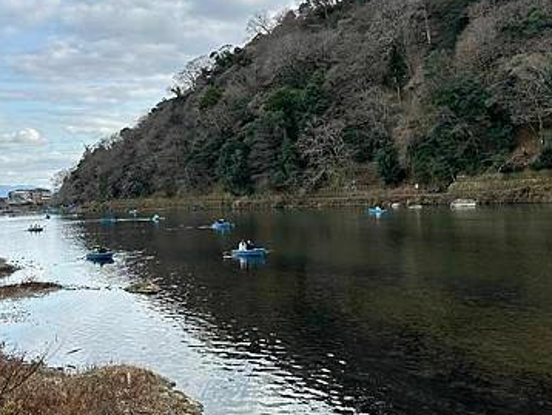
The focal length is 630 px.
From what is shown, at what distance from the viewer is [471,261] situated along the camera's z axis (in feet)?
98.2

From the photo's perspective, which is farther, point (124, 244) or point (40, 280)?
point (124, 244)

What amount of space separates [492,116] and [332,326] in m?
54.6

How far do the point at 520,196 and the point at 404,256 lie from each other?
109 ft

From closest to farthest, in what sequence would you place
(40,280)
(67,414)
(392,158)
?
(67,414), (40,280), (392,158)

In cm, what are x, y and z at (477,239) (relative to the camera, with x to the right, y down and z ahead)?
(1189, 189, 3753)

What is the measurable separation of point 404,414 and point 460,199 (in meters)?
56.5

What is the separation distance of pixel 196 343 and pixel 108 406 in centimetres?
775

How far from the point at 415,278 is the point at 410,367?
1205 centimetres

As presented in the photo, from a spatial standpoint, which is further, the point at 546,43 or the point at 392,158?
the point at 392,158

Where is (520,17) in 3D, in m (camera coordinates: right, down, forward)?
(27.88, -21.64, 71.34)

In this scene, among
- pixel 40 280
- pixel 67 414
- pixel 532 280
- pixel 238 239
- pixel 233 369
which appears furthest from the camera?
pixel 238 239

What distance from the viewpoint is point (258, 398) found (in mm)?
14032

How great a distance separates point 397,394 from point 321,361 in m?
3.17

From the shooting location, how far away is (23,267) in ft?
144

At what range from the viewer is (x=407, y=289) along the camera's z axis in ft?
80.9

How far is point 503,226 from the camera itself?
43.7m

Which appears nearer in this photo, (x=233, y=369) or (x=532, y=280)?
(x=233, y=369)

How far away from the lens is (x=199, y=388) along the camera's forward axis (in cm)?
1512

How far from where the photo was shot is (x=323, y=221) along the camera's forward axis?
62562 millimetres

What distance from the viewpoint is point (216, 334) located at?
2049cm

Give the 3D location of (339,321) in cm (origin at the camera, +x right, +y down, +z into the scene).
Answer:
(206, 365, 2051)

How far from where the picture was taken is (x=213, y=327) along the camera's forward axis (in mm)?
21392
